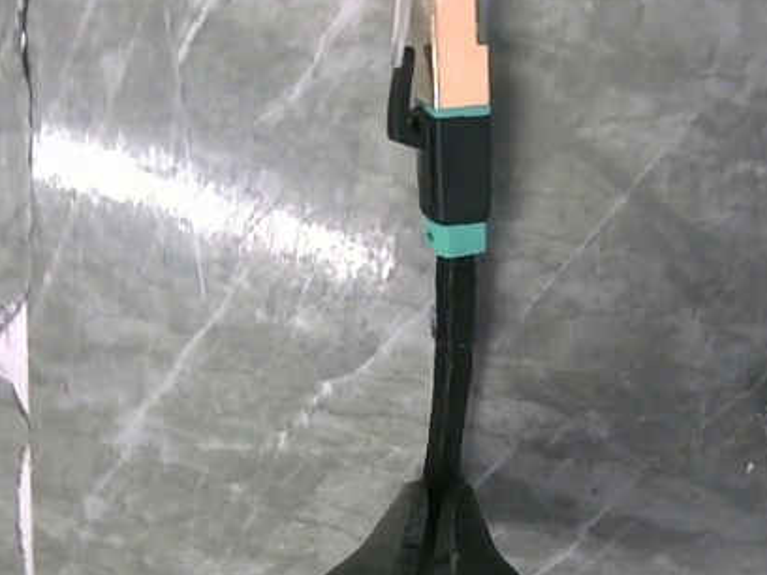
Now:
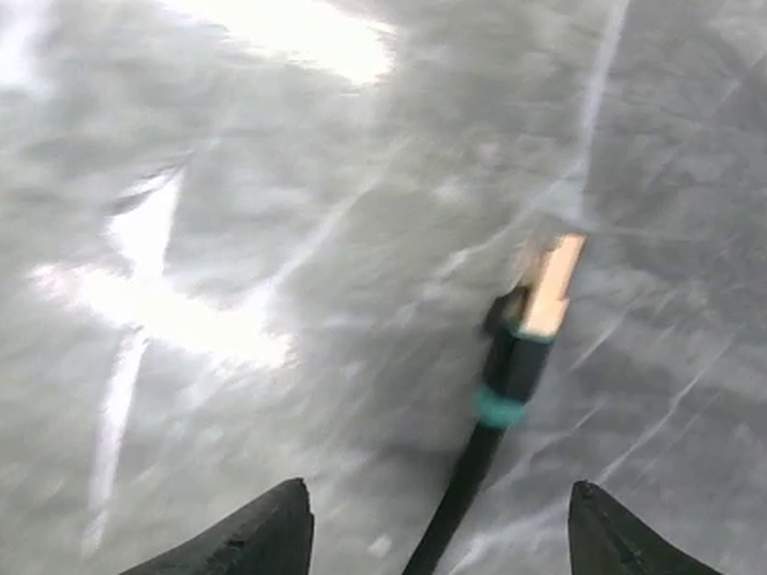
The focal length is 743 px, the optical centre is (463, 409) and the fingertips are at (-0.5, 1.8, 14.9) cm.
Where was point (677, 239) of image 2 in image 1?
[569, 370]
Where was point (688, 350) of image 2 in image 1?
[594, 480]
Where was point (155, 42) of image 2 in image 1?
out of view
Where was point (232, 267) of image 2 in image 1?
[98, 395]
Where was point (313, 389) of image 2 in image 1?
[203, 504]
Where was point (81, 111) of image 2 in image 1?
out of view
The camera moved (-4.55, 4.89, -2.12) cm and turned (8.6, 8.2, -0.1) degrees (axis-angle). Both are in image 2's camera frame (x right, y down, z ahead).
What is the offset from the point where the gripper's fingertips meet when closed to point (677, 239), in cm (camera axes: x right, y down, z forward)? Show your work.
Match in image 1: (569, 370)
Lens distortion: small
Without the rotation = (569, 370) rotated by (-8.6, -8.2, 0.1) degrees = (462, 482)
Disparity in y = 482 - 239 = 243 px
Pixels from centre = 482 - 409 = 73 px
Depth = (focal length · move down - pixels from centre · move ahead) / disparity = (743 · 4.89 - 73 · (-2.12)) / 243 = (3633.27 - (-154.76)) / 243 = 3788.03 / 243 = 15.6 cm
Right of the camera = (x - centre x) · depth / focal length = (677 - 463) · 15.6 / 743 = 4.5 cm
Down from the camera = (y - centre y) · depth / focal length = (239 - 409) · 15.6 / 743 = -3.6 cm
From the fingertips = (right, down, depth) - fingertips = (4.5, -3.6, 15.6) - (-0.5, 1.8, 14.9) = (5.0, -5.4, 0.7) cm
Between the fingers? no
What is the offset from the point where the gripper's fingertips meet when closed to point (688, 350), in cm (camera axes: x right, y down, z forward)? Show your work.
Match in image 1: (594, 480)
Lens distortion: small
Without the rotation = (594, 480) rotated by (-8.6, -8.2, 0.1) degrees = (488, 593)
Disparity in y = 593 - 350 = 243 px
Pixels from centre = 593 - 409 = 184 px
Depth = (focal length · move down - pixels from centre · move ahead) / disparity = (743 · 4.89 - 184 · (-2.12)) / 243 = (3633.27 - (-390.08)) / 243 = 4023.35 / 243 = 16.6 cm
Right of the camera = (x - centre x) · depth / focal length = (688 - 463) · 16.6 / 743 = 5.0 cm
Down from the camera = (y - centre y) · depth / focal length = (350 - 409) · 16.6 / 743 = -1.3 cm
From the fingertips = (right, down, depth) - fingertips = (5.0, -1.3, 16.6) - (-0.5, 1.8, 14.9) = (5.5, -3.1, 1.7) cm
Between the fingers? no
